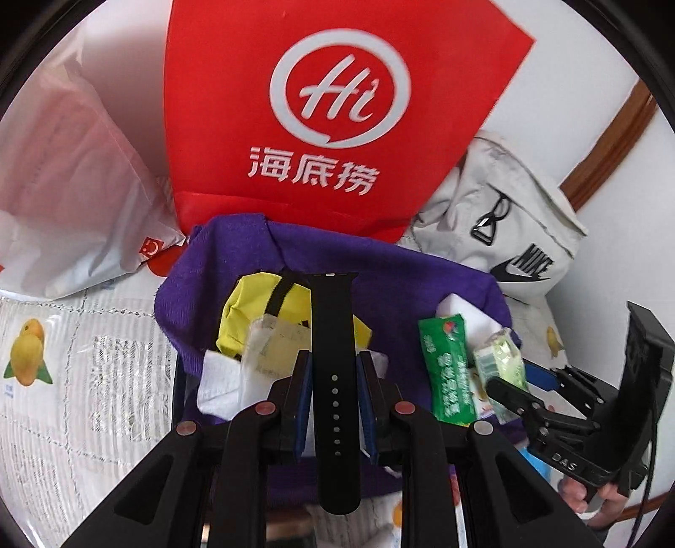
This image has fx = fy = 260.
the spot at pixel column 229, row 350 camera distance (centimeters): 16
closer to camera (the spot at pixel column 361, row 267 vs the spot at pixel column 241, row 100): spot at pixel column 241, row 100
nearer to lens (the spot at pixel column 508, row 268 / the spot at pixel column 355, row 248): spot at pixel column 355, row 248
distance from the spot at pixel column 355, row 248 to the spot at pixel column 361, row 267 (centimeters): 2
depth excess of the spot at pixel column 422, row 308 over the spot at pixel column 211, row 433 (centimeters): 19
